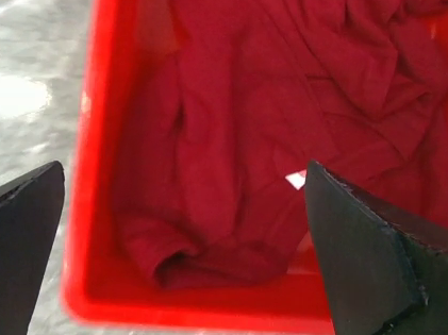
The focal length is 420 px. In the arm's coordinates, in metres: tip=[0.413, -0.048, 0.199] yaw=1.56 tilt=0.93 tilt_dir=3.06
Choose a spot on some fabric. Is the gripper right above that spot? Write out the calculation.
Fabric: pixel (308, 61)
Spot straight below the gripper: (169, 156)
Offset right in the picture ~ 0.104 m
Offset up in the picture ~ 0.073 m
Picture right, in the arm's axes = (cos(yaw), sin(yaw)) = (cos(1.56), sin(1.56)) = (0.011, 1.000)
Picture up, in the arm's axes = (-sin(yaw), cos(yaw)) = (-1.000, 0.011)
Move = offset right * picture right + offset up * picture up = 0.104 * (0.011, 1.000) + 0.073 * (-1.000, 0.011) = (-0.072, 0.105) m
Target = tip + move = (0.413, -0.048) + (-0.072, 0.105) = (0.341, 0.057) m
Distance to move = sqrt((-0.072)**2 + 0.105**2) = 0.127 m
Lined up (within 0.02 m)? 0.127 >= 0.02, so no
